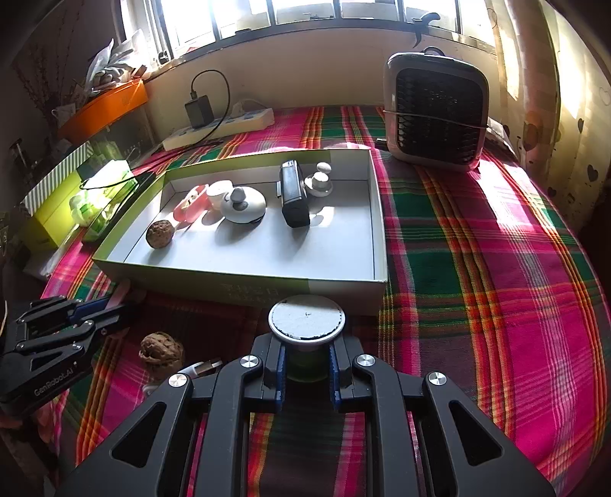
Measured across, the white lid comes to 3 centimetres.
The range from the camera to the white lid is 10 centimetres.
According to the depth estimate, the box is 12 centimetres from the camera.
